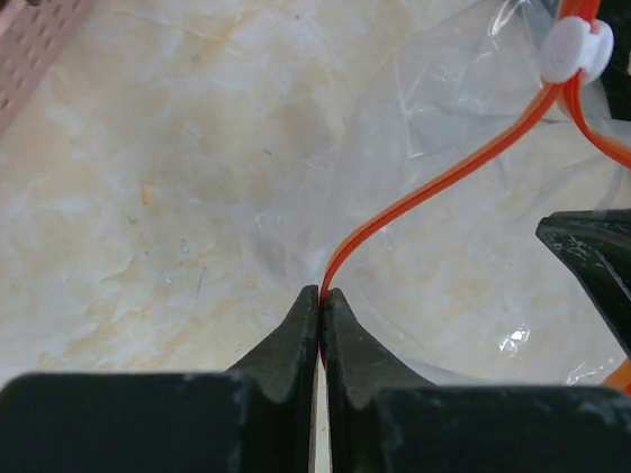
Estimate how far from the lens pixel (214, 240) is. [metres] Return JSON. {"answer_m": 0.31}
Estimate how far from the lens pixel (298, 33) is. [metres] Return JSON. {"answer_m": 0.34}
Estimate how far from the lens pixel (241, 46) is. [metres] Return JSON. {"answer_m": 0.32}
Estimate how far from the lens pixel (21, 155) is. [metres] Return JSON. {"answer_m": 0.28}
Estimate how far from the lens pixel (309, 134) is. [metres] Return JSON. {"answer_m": 0.34}
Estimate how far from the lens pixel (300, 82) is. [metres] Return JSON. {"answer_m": 0.34}
